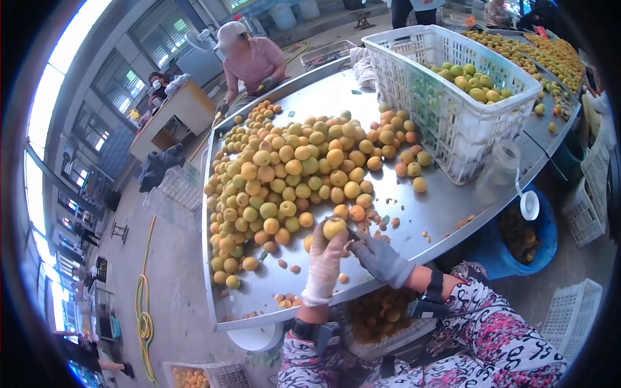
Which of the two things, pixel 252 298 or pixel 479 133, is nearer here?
pixel 479 133

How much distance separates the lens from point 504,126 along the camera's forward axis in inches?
11.16

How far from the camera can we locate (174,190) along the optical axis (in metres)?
1.13

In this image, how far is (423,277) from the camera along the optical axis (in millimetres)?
274

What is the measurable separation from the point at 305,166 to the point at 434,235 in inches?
15.19

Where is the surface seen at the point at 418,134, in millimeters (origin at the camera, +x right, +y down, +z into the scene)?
(303, -190, 545)

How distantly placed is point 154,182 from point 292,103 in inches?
34.74

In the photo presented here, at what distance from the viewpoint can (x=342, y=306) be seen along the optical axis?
60.7 cm

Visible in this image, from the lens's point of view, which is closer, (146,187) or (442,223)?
(442,223)

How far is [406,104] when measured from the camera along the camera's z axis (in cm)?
52.7

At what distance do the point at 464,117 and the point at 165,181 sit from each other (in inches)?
61.35

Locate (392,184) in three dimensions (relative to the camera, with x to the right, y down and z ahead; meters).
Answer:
(0.201, -0.028, 0.534)

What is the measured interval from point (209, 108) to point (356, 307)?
215.7 cm

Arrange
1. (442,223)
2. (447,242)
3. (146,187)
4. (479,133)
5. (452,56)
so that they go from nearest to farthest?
(479,133) < (447,242) < (442,223) < (452,56) < (146,187)

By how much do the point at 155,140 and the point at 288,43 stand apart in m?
2.40

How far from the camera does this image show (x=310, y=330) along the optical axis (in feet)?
0.95

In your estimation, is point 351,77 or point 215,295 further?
point 351,77

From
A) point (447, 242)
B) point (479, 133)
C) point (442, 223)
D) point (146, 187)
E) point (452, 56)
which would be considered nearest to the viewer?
point (479, 133)

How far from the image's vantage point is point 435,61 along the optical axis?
581 mm

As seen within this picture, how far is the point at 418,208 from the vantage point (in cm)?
47.3

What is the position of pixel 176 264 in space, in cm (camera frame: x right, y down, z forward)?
(-109.5, 53.1, 114.0)

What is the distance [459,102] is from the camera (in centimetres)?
28.7

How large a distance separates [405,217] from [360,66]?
2.390ft
